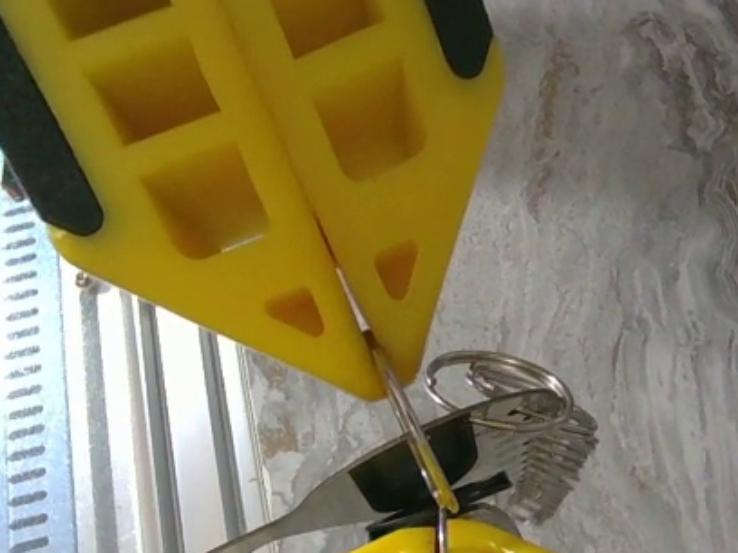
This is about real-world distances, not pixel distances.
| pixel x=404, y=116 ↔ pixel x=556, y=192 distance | 31 centimetres. |
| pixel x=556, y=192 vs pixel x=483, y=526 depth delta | 29 centimetres. |
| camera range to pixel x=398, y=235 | 8 centimetres. |
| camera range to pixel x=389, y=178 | 8 centimetres. |
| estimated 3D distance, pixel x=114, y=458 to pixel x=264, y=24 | 32 centimetres. |
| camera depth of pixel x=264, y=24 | 7 centimetres. |
